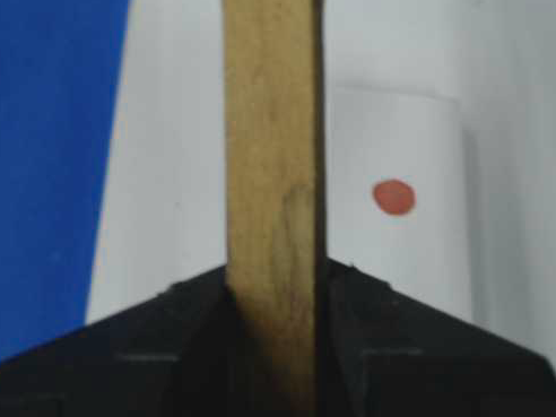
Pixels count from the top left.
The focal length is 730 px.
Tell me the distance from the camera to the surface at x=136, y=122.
About 0.305 meters
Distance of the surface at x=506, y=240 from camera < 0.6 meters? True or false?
True
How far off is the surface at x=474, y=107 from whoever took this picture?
About 0.324 meters
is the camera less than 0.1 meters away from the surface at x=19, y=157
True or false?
False
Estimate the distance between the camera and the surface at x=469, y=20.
About 0.345 meters
